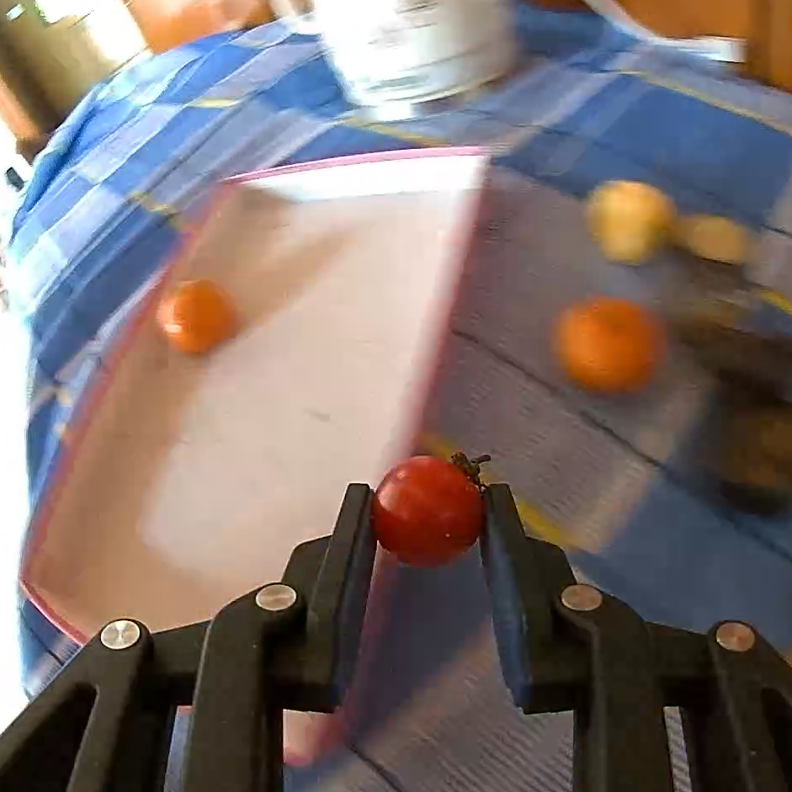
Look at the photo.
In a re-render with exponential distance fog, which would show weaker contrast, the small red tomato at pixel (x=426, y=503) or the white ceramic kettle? the white ceramic kettle
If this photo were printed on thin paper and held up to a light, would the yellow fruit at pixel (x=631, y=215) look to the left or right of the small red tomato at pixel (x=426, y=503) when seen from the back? left
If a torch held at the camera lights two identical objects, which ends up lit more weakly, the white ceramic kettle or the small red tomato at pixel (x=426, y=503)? the white ceramic kettle
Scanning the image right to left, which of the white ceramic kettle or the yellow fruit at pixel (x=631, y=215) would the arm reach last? the white ceramic kettle
